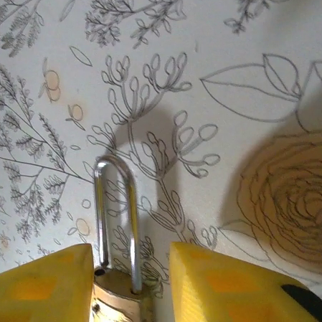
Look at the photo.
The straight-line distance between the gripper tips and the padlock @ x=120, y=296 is 3 cm.
